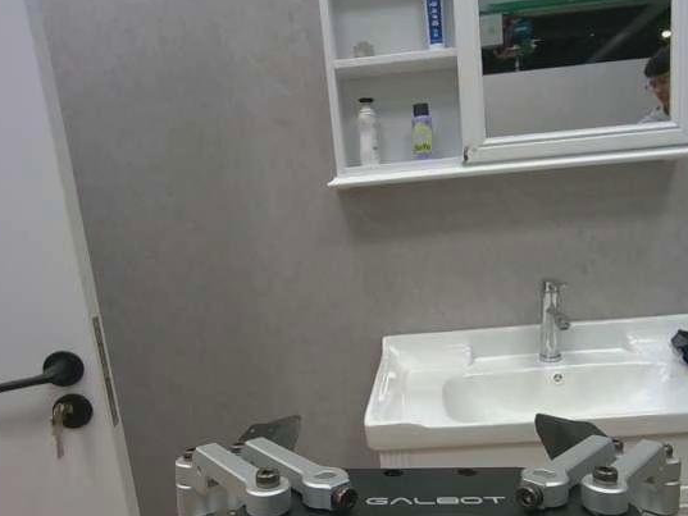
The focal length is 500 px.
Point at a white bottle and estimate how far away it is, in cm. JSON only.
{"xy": [367, 119], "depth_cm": 74.0}
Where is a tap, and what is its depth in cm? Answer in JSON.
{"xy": [551, 307], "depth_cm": 79.2}
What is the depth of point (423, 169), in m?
0.769
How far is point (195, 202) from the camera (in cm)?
87.5
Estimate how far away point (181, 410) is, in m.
0.955
